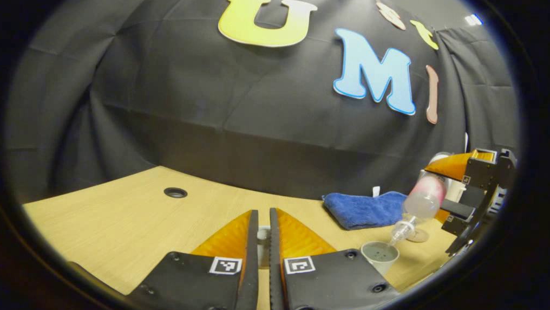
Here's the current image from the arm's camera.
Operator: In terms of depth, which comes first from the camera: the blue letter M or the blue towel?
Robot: blue towel
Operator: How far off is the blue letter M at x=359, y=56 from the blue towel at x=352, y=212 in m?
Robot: 0.57
